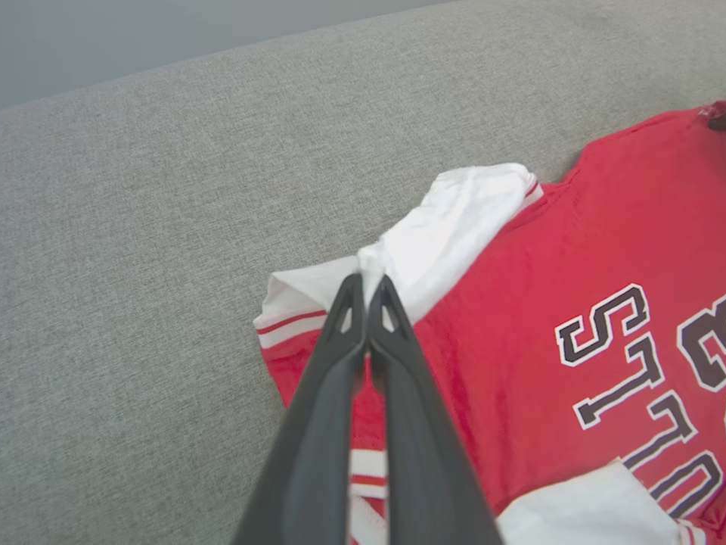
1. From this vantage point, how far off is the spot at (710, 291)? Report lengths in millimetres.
Its depth is about 216 millimetres.
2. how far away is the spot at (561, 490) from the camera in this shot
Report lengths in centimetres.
It's 17.0 centimetres away.
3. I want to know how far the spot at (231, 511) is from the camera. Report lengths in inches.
Close to 6.1 inches.
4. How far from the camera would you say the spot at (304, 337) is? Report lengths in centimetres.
I'd estimate 16.7 centimetres.
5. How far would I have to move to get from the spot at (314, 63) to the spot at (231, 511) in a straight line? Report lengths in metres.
About 0.265 metres.
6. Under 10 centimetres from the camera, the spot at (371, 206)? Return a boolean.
false
